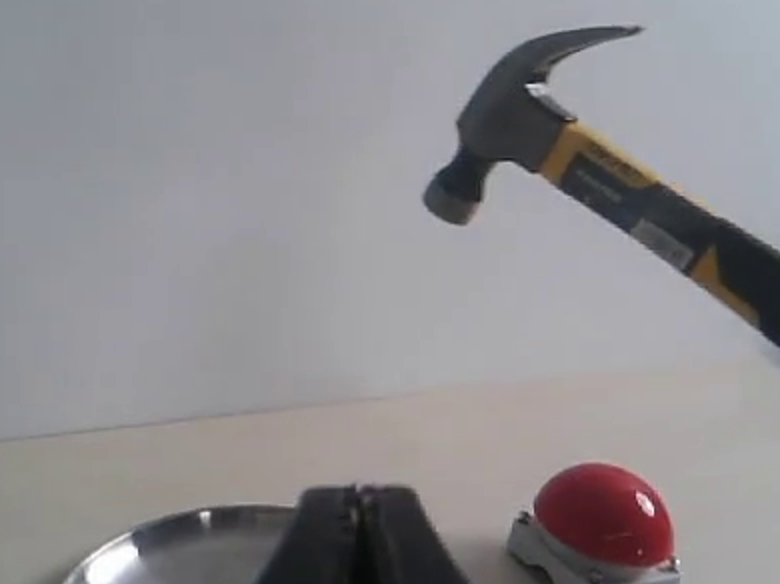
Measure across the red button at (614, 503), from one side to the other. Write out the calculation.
True span ≈ 6.5 cm
Edges: (588, 557), (630, 473)
Span in the image = √((630 − 588)² + (557 − 473)²) = 94 px
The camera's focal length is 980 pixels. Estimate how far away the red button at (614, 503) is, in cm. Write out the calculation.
Depth = focal length × true span / span in the image = 980 × 6.5 / 94 = 67.8 cm
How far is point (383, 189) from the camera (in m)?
0.770
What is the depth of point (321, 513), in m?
0.107
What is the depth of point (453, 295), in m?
0.857
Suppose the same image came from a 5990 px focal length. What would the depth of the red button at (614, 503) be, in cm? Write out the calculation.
Depth = focal length × true span / span in the image = 5990 × 6.5 / 94 = 414.2 cm
